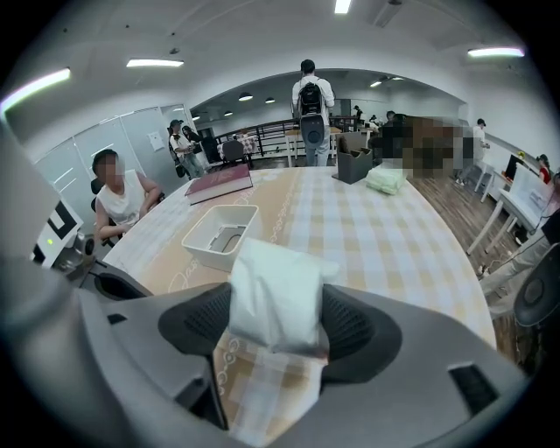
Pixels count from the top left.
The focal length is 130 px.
Q: Tell me the distance from the camera to the pack at (276, 293). In cm, please. Roughly is fine. Answer in a sentence.
A: Along the camera's viewing axis, the pack at (276, 293) is 8 cm out.
Q: From the camera, how far is point (259, 293) in cm? Roughly is fine. Tell me briefly.
A: The distance from the camera to point (259, 293) is 8 cm.
Q: Say the depth of point (269, 272). In cm, please. Roughly is fine. Tell me briefly.
A: Looking through the camera, point (269, 272) is about 9 cm away.
Q: From where this photo was taken, how far away is point (192, 286) in cm? Roughly is fine. Tell me briefly.
A: Measured from the camera, point (192, 286) is 21 cm away.
Q: I want the one farther from the camera, point (172, 228) or point (256, 136). Answer in a sentence.
A: In terms of distance to the camera, between point (172, 228) and point (256, 136) the larger belongs to point (256, 136).
Q: What's the depth of point (330, 314) in this frame in cm? Roughly is fine. Tell me briefly.
A: Measured from the camera, point (330, 314) is 7 cm away.
Q: So how far away from us is point (374, 262) in this picture in cm? Roughly is fine. Tell me briefly.
A: Looking through the camera, point (374, 262) is about 20 cm away.
